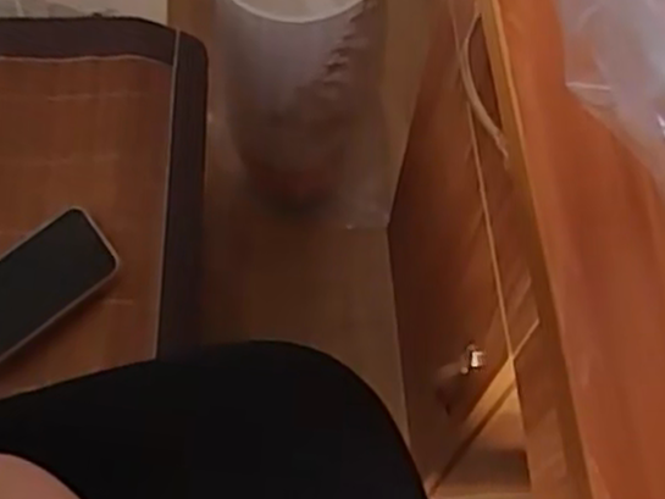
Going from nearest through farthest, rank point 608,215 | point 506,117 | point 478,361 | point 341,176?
point 608,215 < point 506,117 < point 478,361 < point 341,176

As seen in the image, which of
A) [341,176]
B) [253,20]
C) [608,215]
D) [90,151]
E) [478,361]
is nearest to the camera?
[608,215]

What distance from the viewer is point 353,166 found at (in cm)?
104.1

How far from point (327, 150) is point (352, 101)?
0.094m

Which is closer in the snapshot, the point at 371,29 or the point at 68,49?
the point at 68,49

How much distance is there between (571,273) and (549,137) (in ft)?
0.205

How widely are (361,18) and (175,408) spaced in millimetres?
473

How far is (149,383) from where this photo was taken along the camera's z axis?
0.508 metres

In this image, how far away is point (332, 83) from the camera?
0.905 metres

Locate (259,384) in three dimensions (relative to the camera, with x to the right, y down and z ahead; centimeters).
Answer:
(-3.9, 7.2, 49.8)

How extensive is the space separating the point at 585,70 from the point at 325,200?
79.8 cm

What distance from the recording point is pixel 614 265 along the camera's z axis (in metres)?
0.348

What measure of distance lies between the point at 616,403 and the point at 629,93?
0.392 ft

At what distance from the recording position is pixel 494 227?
540mm

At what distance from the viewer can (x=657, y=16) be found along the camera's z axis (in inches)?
13.31

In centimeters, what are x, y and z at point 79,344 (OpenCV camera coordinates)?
(-18.5, 6.8, 67.3)

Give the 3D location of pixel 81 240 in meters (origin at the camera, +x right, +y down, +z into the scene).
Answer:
(-0.192, -0.007, 0.693)

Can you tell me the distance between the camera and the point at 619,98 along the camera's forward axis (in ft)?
1.170

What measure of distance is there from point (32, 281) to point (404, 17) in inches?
40.82

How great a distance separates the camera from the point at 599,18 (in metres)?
0.351

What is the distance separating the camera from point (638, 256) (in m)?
0.347

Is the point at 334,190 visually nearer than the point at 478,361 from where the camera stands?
No
